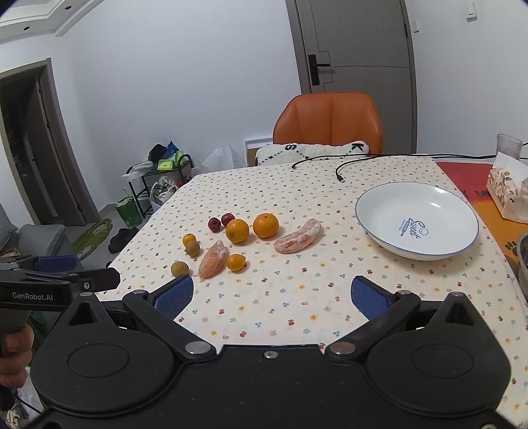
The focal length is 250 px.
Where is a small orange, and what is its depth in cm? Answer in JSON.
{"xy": [264, 224], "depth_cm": 39.2}
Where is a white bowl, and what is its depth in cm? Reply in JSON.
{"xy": [418, 221], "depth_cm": 36.0}
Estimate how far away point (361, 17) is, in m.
1.22
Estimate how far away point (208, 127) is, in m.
1.87
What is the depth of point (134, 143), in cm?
202.6
